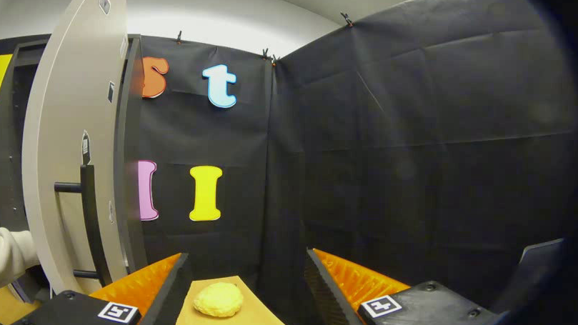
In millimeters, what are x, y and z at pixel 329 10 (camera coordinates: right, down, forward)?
(462, -1555, 1650)

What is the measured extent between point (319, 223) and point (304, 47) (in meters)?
0.838

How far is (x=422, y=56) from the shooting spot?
0.510m

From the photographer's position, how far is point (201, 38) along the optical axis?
38.03 inches

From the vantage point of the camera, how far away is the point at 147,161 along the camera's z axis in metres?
0.773

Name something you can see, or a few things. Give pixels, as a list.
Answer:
- cabinet door [78, 123]

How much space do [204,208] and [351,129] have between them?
67.3 centimetres

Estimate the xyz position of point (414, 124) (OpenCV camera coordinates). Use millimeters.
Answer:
(349, -108, 551)

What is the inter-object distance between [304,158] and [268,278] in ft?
2.158

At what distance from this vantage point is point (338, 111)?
30.16 inches

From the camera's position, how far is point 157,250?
0.768m

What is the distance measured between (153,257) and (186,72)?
3.082ft

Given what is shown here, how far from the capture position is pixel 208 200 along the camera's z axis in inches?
35.75

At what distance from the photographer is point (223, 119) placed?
3.165 feet

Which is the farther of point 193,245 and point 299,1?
point 299,1

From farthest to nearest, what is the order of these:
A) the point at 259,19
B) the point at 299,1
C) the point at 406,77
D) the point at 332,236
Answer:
the point at 299,1
the point at 259,19
the point at 332,236
the point at 406,77

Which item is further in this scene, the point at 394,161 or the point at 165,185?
the point at 165,185

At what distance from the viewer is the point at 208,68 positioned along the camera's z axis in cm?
94.1
